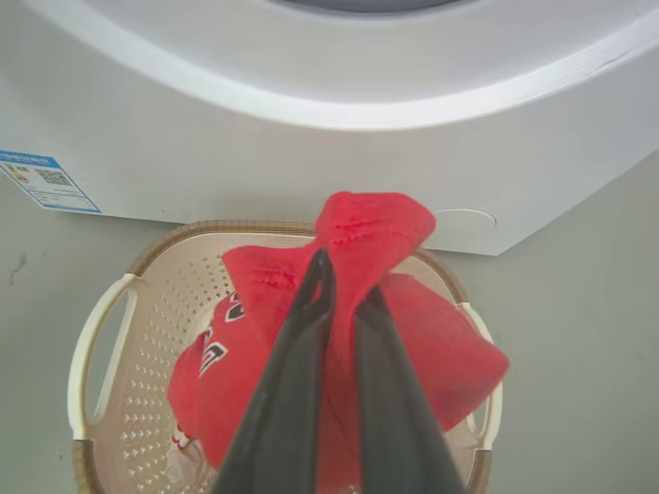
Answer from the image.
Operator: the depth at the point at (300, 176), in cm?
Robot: 32.6 centimetres.
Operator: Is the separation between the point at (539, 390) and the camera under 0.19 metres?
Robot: no
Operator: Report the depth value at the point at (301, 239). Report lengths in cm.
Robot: 31.7 centimetres.
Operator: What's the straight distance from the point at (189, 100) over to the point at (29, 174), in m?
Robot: Around 0.235 metres, point to point.
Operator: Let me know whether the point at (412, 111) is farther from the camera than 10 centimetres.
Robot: yes
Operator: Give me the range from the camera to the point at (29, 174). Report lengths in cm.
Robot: It's 35.1 centimetres away.
